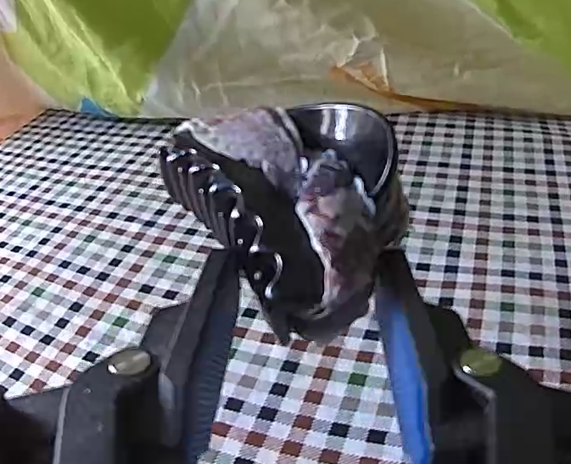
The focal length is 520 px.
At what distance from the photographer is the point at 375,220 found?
11.3 centimetres

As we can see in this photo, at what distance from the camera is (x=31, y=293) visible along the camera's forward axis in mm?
255

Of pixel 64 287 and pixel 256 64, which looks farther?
pixel 256 64

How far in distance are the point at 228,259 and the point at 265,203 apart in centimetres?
1.5

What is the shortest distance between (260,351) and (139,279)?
80 millimetres

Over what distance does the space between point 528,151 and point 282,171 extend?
0.855ft

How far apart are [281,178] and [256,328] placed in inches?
4.99

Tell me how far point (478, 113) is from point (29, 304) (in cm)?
32.7

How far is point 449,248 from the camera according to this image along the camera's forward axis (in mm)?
259

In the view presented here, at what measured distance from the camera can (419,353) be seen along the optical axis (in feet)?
0.272

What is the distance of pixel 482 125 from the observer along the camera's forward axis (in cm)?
35.1

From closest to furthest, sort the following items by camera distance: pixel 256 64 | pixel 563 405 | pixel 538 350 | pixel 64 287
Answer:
pixel 563 405 → pixel 538 350 → pixel 64 287 → pixel 256 64

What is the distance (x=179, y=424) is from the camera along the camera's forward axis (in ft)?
0.243

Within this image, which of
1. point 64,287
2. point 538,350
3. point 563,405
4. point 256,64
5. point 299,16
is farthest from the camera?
point 256,64

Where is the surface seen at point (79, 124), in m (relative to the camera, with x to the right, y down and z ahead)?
(-0.181, -0.088, 0.421)

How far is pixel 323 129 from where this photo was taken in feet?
0.400

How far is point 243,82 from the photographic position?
1.192 feet

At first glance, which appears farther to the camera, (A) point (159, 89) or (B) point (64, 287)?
(A) point (159, 89)

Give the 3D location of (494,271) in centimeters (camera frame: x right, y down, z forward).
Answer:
(10.1, 2.2, 24.1)

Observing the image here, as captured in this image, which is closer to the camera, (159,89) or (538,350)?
(538,350)

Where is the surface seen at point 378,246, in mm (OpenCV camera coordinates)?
(20, 3, 113)

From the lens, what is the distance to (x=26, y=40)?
37.3 cm

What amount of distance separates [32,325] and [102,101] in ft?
0.712
